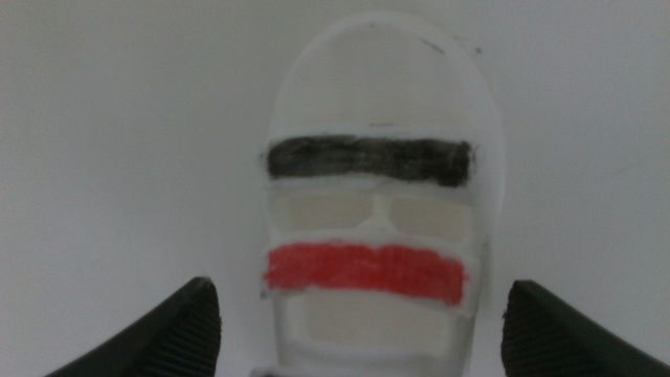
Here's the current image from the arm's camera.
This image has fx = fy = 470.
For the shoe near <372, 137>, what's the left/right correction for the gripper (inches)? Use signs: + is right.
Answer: 0.1
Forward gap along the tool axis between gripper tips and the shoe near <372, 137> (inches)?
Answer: 0.8
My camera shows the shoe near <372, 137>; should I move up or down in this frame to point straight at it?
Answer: up
